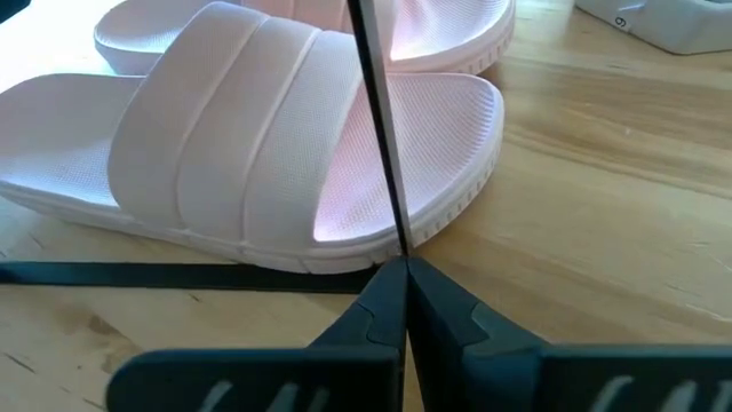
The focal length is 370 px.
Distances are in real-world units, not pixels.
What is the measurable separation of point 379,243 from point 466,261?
42 mm

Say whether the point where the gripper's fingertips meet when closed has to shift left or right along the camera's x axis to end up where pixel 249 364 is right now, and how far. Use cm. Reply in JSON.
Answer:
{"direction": "left", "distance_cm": 2.2}

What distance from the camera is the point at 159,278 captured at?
0.518 ft

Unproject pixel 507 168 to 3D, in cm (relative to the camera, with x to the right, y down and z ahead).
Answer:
(6.0, -1.7, 16.5)

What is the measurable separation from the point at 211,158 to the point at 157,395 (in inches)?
3.68

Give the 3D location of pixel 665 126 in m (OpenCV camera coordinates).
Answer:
(0.131, -0.036, 0.165)

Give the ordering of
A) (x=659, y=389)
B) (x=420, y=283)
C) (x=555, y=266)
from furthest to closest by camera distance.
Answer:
(x=555, y=266), (x=420, y=283), (x=659, y=389)

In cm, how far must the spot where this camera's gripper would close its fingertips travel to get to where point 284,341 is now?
5.9

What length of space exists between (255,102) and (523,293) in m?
0.114

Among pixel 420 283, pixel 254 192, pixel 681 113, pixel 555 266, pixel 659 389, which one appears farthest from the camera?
pixel 681 113

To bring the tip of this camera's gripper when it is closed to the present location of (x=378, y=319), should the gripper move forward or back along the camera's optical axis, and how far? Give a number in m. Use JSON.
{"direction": "back", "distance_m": 0.042}

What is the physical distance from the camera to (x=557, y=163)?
162 millimetres

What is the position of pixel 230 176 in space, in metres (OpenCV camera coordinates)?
(-0.045, -0.010, 0.117)

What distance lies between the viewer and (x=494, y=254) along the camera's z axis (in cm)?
14.3

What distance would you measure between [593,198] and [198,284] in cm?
16.6

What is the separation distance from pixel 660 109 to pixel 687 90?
19 mm

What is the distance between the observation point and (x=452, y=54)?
0.546 feet

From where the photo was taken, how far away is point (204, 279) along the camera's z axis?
6.08 inches

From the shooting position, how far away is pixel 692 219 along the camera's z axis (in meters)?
0.139

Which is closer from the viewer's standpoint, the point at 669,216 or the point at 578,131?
the point at 669,216

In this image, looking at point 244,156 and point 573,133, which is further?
point 573,133

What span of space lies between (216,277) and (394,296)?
10.3cm

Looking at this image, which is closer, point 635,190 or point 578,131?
point 635,190

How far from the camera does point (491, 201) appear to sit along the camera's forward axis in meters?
0.156

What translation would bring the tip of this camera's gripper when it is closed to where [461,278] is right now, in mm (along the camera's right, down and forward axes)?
(23, 8, 31)

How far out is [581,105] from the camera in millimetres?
179

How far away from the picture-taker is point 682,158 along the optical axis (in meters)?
0.155
